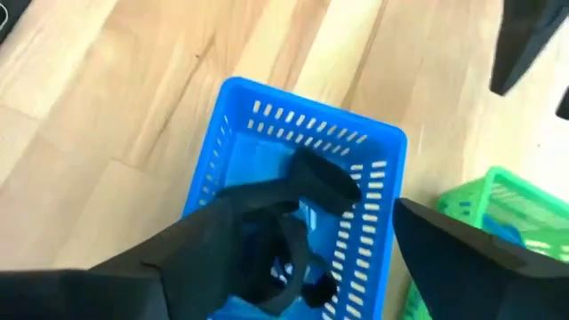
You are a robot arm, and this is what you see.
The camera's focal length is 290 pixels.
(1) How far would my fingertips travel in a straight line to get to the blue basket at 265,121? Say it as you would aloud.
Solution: four inches
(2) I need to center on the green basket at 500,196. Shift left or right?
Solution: right
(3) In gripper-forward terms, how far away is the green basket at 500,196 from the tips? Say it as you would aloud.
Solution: three inches
